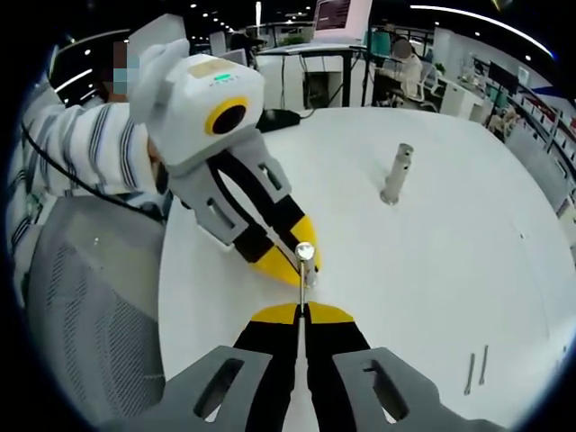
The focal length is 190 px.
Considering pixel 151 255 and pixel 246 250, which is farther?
pixel 151 255

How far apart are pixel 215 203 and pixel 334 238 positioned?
12.7 centimetres

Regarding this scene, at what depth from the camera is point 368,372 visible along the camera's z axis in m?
0.043

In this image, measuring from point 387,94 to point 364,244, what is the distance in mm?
2322

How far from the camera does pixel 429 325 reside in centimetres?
13.2

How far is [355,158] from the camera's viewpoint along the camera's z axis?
284mm

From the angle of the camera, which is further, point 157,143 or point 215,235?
point 215,235

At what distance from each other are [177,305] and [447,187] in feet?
1.348

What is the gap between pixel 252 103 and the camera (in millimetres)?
92

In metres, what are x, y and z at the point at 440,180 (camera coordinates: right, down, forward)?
(0.241, -0.066, 0.251)

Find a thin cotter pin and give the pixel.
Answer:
(302,292)

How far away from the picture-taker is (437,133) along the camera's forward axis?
360mm

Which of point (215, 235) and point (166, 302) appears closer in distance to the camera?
point (215, 235)

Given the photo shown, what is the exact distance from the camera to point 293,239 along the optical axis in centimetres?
14.7

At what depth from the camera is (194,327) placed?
14.6 centimetres

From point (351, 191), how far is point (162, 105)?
0.225m

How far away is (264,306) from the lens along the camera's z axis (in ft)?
0.528

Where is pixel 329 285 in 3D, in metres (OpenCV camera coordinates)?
(0.030, 0.062, 0.170)
